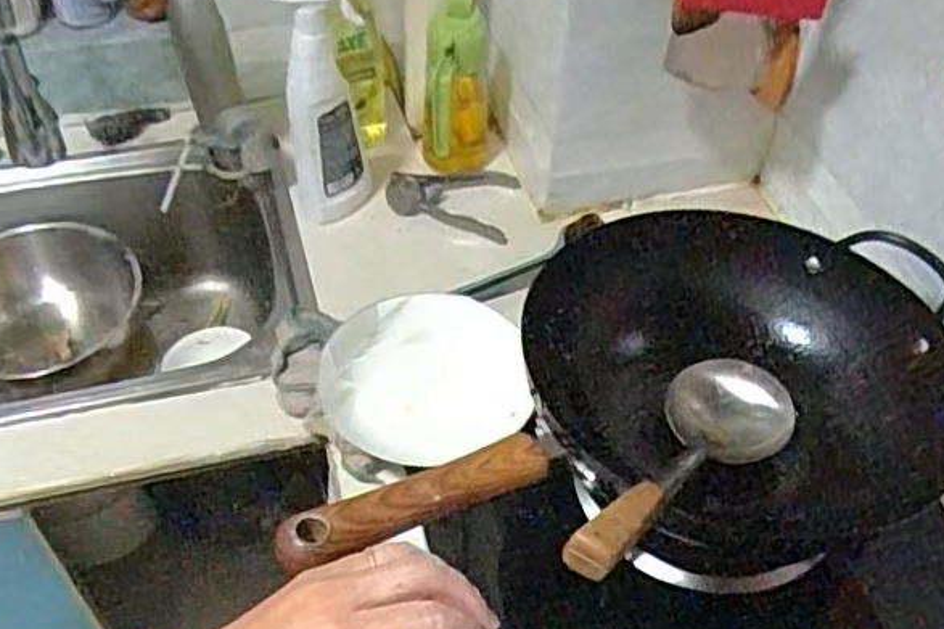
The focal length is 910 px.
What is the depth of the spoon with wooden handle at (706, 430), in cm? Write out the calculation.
Edge pixels: (563, 561), (790, 395)
Actual size: about 18.7 cm
Size in the image = sqrt((790 - 563)^2 + (561 - 395)^2) = 281 px
Depth = focal length * actual size / size in the image = 910 * 18.7 / 281 = 60.6 cm
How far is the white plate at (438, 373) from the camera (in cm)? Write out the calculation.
Edge pixels: (317, 383), (530, 383)
Actual size: about 19.6 cm
Size in the image = 530 - 317 = 213 px
Depth = focal length * actual size / size in the image = 910 * 19.6 / 213 = 83.7 cm
